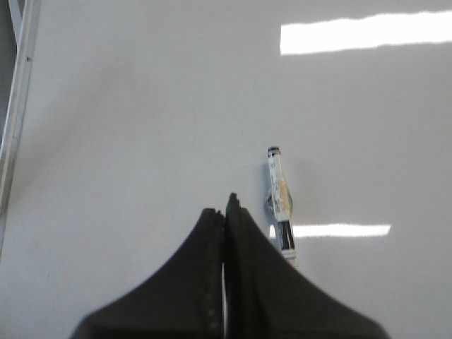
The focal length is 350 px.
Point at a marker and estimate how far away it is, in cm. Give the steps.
Location: (278, 185)
Edges: (273, 207), (290, 205)
Span in the image = sqrt((290 - 273)^2 + (207 - 205)^2) = 17 px
True span ≈ 1.9 cm
Depth = focal length * true span / span in the image = 350 * 1.9 / 17 = 39.1 cm
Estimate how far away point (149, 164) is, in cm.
40.3
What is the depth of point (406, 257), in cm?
36.2
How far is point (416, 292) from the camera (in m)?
0.35
